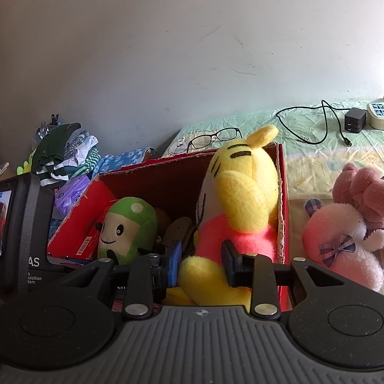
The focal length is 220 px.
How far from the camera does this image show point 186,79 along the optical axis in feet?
1.998

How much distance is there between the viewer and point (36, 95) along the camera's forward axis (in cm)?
78.8

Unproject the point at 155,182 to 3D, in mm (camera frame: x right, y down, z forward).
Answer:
(-53, -14, 321)

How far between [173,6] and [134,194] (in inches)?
20.88

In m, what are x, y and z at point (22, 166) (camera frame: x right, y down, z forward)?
(-1.230, -0.180, 1.241)

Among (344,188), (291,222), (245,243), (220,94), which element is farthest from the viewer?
(220,94)

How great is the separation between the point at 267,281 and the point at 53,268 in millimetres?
134

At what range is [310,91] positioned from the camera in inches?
20.41

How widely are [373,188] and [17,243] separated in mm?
299

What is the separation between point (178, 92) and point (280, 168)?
55.3 cm

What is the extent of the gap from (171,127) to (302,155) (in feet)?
1.574

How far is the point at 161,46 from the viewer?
1.805 ft

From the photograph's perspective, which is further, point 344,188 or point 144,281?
point 344,188

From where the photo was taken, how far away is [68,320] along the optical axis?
4.7cm

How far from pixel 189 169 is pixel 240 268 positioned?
0.203m

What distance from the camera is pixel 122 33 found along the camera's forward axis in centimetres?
53.8

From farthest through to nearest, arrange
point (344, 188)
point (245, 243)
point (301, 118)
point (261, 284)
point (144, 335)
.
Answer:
point (301, 118), point (344, 188), point (245, 243), point (261, 284), point (144, 335)

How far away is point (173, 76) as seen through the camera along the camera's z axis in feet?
2.014

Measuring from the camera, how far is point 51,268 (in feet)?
0.395

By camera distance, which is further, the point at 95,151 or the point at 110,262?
the point at 95,151

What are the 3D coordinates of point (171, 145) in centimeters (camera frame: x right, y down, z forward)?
(-6.1, -13.6, 63.9)

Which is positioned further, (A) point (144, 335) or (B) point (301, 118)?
(B) point (301, 118)

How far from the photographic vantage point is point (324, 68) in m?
0.456
